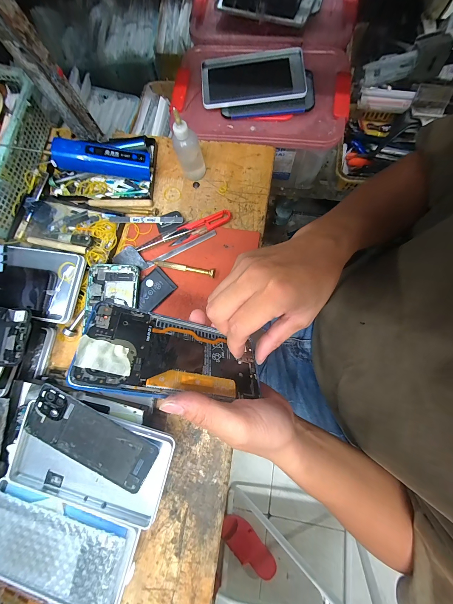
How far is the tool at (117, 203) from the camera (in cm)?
38.6
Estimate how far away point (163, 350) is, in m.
0.210
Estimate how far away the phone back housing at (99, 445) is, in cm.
28.2
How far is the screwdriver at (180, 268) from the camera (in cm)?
35.1
